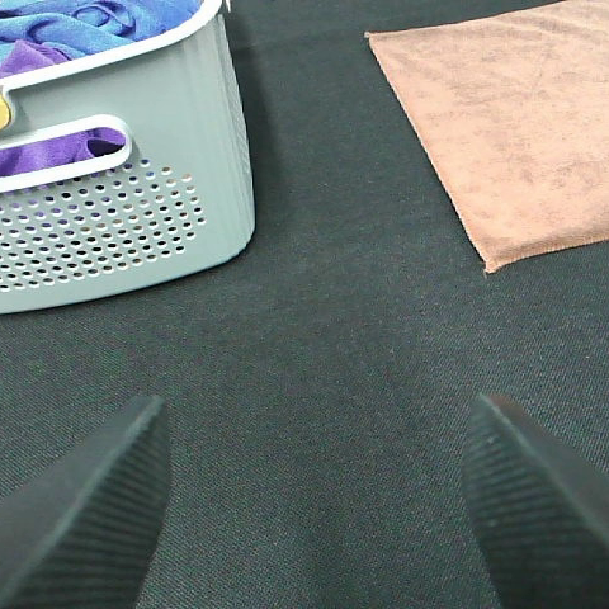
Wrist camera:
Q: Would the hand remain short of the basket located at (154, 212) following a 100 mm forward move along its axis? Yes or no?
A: yes
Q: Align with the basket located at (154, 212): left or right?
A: left
